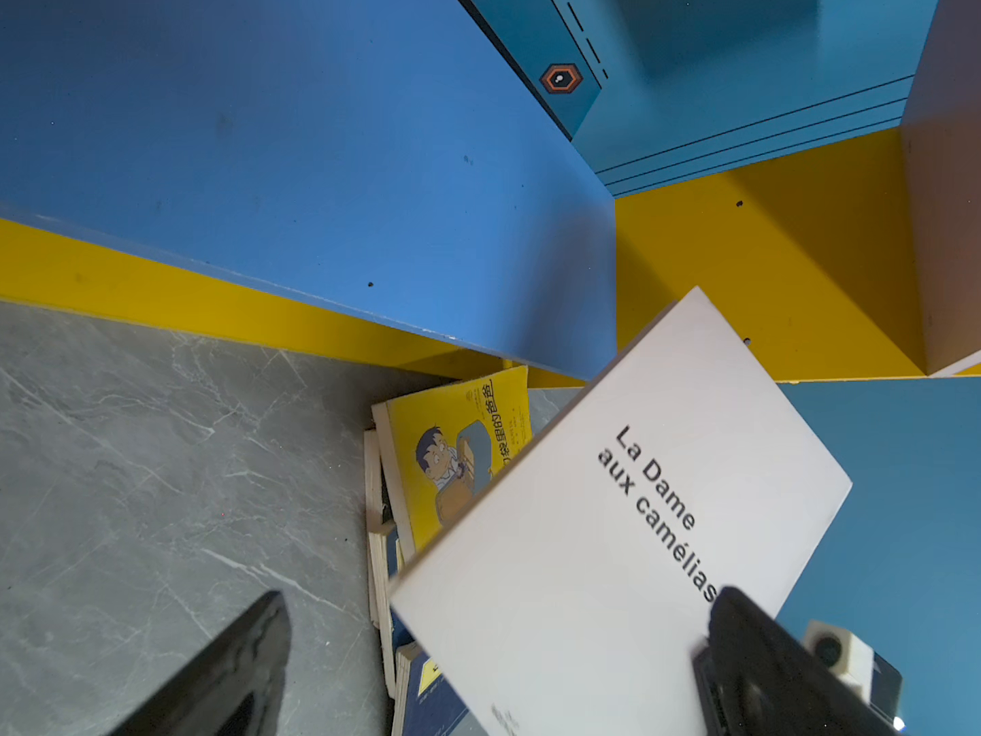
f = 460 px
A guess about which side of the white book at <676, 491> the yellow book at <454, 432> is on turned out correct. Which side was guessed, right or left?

left

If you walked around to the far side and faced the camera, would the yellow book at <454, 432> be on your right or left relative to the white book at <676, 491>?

right

